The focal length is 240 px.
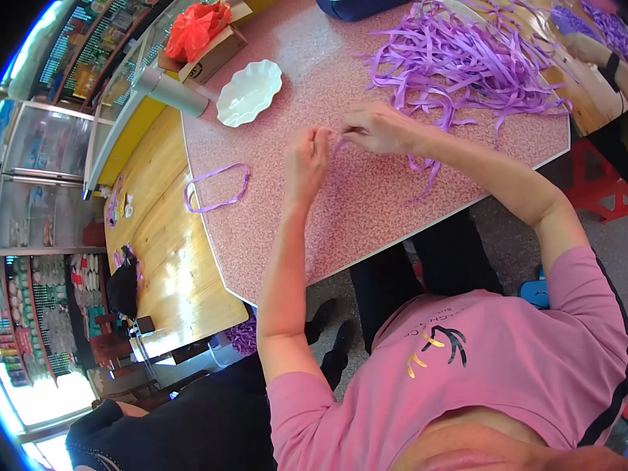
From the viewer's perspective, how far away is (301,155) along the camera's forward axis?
34.1 centimetres

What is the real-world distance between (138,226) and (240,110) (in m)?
0.61

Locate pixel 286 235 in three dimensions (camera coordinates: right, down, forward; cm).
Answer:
(-4.0, 0.0, 35.3)

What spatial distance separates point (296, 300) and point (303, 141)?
24.0cm

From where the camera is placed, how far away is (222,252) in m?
0.52

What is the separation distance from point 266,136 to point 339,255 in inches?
11.58

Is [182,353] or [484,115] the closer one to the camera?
[484,115]

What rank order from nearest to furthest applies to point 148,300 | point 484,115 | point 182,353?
point 484,115, point 148,300, point 182,353

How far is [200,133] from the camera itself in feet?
1.85

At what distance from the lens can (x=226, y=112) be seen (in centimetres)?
50.5

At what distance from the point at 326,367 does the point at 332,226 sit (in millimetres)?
777

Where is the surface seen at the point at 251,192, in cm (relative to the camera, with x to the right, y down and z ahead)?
(-13.1, -8.9, 48.8)

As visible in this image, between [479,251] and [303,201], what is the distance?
398 millimetres

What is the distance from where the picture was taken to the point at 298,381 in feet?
0.84

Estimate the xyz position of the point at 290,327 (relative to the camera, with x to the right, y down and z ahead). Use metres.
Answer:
(-0.038, 0.140, 0.351)

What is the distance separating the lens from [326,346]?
46.92 inches

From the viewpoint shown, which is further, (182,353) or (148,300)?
(182,353)

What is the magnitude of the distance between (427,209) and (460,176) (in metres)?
0.08

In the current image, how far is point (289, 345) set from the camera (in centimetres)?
33.3

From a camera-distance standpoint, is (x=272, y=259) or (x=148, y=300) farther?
(x=148, y=300)

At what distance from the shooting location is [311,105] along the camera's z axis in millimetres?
439

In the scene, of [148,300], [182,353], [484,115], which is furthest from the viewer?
[182,353]

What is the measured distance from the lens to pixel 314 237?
430 millimetres
